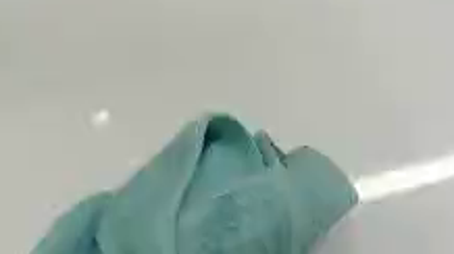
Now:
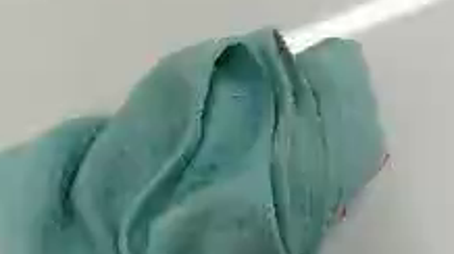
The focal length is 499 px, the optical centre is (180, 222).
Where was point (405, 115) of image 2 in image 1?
out of view
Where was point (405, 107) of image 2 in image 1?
out of view
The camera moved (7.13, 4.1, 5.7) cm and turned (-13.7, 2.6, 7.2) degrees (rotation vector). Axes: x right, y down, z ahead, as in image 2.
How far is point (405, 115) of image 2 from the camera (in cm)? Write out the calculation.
Match in image 1: out of view, so can't triangulate
Estimated depth: about 22.3 cm
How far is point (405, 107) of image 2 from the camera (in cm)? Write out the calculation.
Match in image 1: out of view, so can't triangulate
Estimated depth: about 22.4 cm
